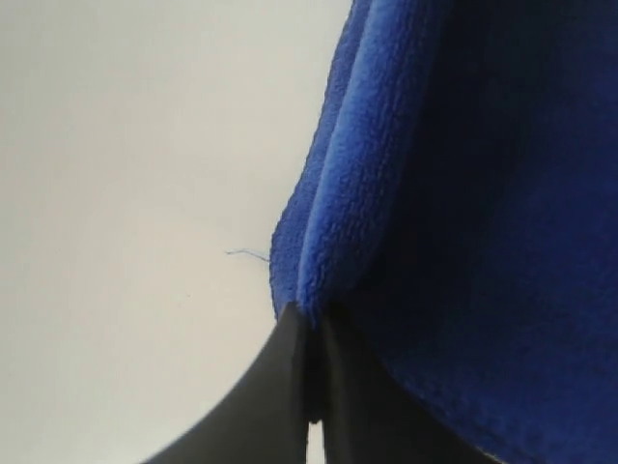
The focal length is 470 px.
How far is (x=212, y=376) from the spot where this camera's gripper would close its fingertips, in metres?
0.089

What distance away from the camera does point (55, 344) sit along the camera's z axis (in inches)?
10.33

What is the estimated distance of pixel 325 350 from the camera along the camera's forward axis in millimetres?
92

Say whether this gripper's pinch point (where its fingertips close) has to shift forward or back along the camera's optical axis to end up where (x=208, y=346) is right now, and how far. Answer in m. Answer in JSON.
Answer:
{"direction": "forward", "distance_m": 0.076}

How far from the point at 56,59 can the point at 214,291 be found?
0.204 metres

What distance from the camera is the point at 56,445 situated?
248 millimetres

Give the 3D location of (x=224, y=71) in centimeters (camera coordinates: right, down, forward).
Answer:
(-3.7, -6.2, 21.1)

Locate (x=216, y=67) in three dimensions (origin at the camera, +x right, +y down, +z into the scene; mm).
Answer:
(-41, -64, 214)

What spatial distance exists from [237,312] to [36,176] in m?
0.192

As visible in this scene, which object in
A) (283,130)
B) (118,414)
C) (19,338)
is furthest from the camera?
(19,338)

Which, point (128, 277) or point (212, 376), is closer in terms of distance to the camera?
point (212, 376)

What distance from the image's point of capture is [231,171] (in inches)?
7.84

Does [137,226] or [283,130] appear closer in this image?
[283,130]

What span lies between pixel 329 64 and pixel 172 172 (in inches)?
3.71

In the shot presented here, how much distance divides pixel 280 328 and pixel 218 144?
0.123 m

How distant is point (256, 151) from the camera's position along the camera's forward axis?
7.55 inches

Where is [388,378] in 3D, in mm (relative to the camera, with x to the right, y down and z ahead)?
(14, 29, 82)

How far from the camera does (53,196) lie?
0.285 meters

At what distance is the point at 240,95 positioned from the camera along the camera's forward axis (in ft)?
0.662

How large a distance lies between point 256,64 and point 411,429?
0.540 feet

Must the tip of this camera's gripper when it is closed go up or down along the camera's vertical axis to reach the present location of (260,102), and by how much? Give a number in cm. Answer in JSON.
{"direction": "up", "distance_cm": 7.6}

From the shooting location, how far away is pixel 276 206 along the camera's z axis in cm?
18.2

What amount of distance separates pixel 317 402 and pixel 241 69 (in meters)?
0.146

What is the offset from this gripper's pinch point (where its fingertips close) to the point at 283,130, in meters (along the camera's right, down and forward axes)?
(-0.011, -0.063, 0.065)

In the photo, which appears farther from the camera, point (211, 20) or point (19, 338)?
point (19, 338)

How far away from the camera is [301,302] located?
4.42 inches

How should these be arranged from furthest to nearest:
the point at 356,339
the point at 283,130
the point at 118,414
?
the point at 118,414 > the point at 283,130 > the point at 356,339
